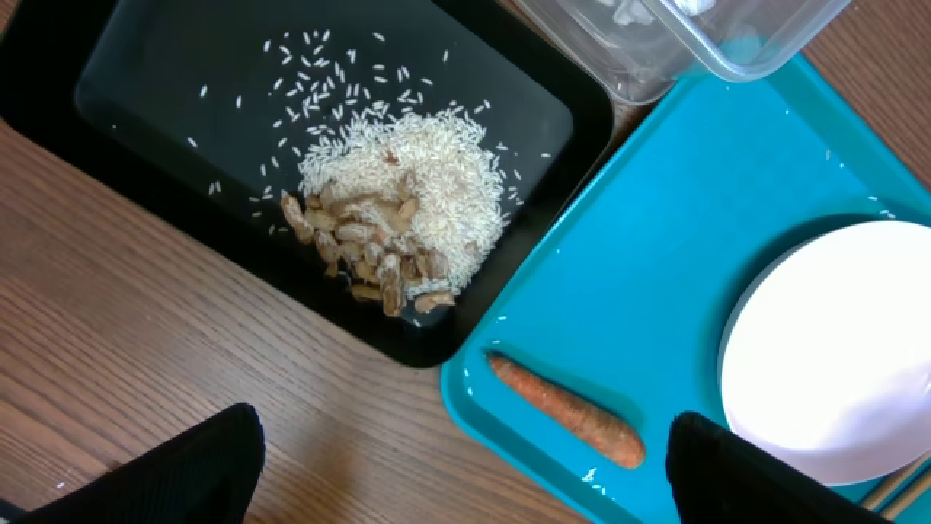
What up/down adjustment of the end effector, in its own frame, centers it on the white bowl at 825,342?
0.121 m down

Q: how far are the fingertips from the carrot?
0.236 m

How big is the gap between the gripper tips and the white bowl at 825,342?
0.341 m

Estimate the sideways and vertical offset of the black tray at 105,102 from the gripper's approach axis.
0.204 m left and 0.037 m up

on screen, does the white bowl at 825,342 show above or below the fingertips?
Above

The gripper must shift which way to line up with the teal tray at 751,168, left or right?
Right

